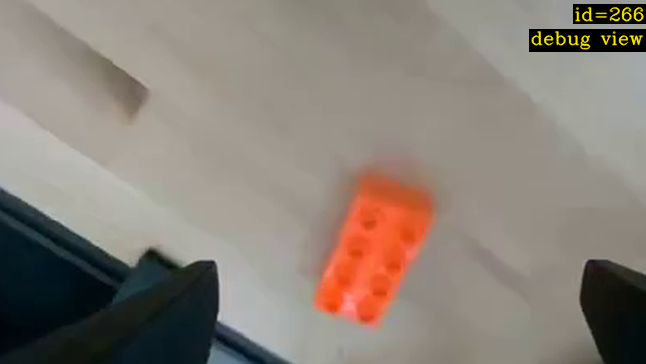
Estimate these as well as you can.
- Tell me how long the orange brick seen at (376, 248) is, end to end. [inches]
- 2.6 inches
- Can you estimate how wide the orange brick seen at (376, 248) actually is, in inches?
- 1.3 inches
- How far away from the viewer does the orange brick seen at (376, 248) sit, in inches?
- 8.5 inches
